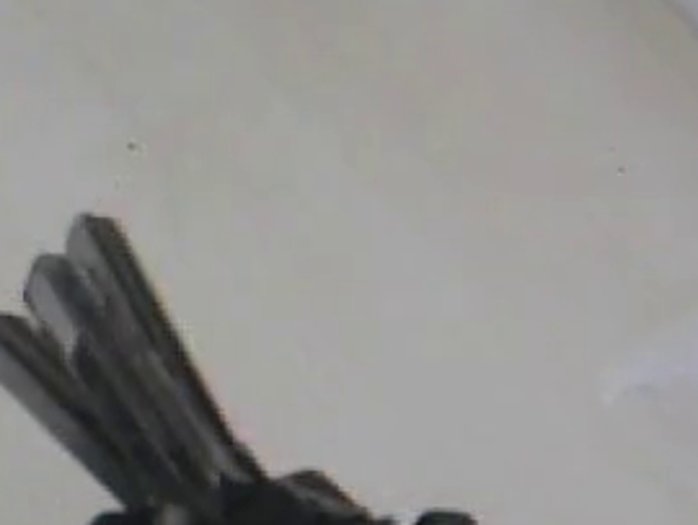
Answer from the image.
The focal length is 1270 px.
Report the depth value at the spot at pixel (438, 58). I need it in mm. about 371 mm
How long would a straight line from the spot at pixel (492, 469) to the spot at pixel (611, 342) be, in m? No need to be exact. about 0.05 m
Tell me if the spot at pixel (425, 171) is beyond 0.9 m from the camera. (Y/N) N
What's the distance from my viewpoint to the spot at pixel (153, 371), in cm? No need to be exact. about 13 cm
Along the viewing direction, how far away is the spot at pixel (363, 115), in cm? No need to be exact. about 36 cm
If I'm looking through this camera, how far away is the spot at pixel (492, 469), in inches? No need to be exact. about 13 in
